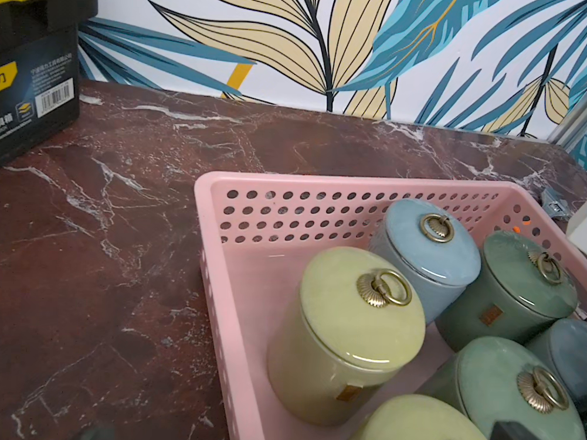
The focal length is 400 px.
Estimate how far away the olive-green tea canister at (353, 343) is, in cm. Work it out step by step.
Real size ≈ 6.9 cm
Edge pixels: (288, 313), (401, 366)
Size in the image = √((401 - 288)² + (366 - 313)²) = 125 px
Distance = focal length × real size / size in the image = 400 × 6.9 / 125 = 22.1 cm
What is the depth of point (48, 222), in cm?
30.6
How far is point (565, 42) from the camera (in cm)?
66.4
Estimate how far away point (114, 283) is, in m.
0.290
